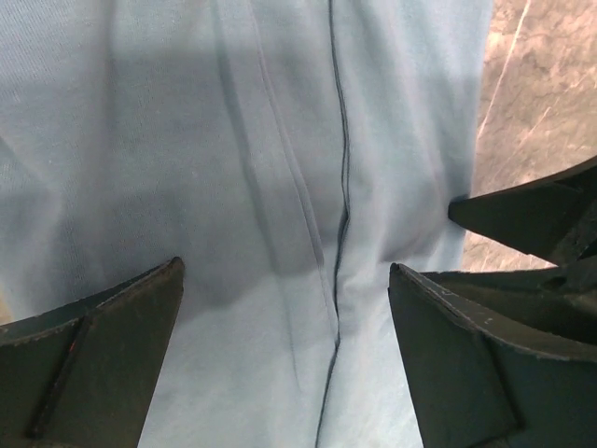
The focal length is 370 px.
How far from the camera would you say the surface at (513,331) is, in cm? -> 7.9 centimetres
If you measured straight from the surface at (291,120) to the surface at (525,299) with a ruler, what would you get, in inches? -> 4.8 inches
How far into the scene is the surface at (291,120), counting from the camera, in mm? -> 163 millimetres
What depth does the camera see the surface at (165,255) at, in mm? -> 149 millimetres
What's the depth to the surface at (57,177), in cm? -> 12.0 centimetres
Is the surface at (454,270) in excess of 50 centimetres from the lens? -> no
